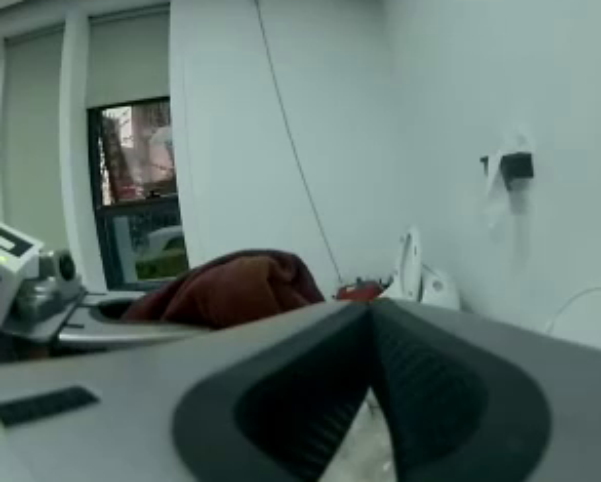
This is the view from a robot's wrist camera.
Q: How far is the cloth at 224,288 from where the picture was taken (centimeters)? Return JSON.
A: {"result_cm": 20.6}
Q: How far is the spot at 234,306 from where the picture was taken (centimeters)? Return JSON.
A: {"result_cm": 20.4}
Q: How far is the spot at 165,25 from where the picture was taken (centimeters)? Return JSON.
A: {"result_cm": 192.4}
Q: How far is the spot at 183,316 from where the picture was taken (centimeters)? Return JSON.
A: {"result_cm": 20.8}
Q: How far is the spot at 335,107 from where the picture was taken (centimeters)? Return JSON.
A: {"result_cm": 193.7}
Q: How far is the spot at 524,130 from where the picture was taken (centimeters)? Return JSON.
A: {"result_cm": 85.4}
